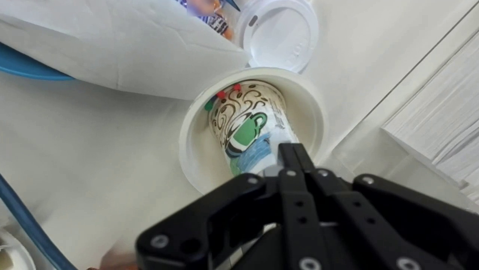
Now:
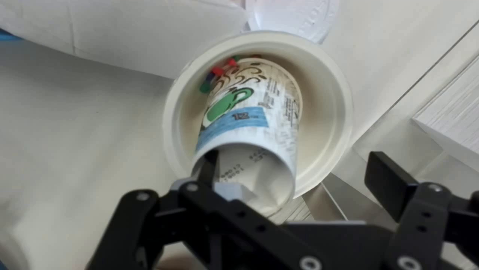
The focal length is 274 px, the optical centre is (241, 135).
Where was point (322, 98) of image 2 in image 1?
[306, 115]
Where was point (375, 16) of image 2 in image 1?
[348, 47]
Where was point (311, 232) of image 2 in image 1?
on the gripper
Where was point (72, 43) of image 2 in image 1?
[116, 81]
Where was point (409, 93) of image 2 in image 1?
[378, 107]
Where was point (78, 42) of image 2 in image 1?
[121, 81]
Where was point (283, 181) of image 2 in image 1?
hidden
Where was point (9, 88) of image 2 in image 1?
[48, 110]
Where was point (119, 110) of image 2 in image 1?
[138, 126]
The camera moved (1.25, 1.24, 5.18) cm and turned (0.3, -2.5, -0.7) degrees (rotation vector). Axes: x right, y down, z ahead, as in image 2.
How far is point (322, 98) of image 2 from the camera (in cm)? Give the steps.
Same point in image 1: (306, 115)
Lens distortion: small
With the camera's turn undone = (306, 115) rotated by (-0.3, 2.5, 0.7) degrees = (319, 117)
Shift in y = 117 - 98 = 19 px
Pixels from centre = 117 - 135 = -18 px
Depth = (focal length × move down - pixels from centre × move ahead) / shift = (274 × 1.24 - (-18) × 5.18) / 19 = (339.76 - (-93.24)) / 19 = 433 / 19 = 22.8 cm
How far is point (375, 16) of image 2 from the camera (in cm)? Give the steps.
Same point in image 1: (348, 47)
Lens distortion: small
With the camera's turn undone = (348, 47) rotated by (-0.3, 2.5, 0.7) degrees = (363, 48)
Shift in y = 48 - 16 = 32 px
Pixels from centre = 48 - 135 = -87 px
Depth = (focal length × move down - pixels from centre × move ahead) / shift = (274 × 1.24 - (-87) × 5.18) / 32 = (339.76 - (-450.66)) / 32 = 790.42 / 32 = 24.7 cm
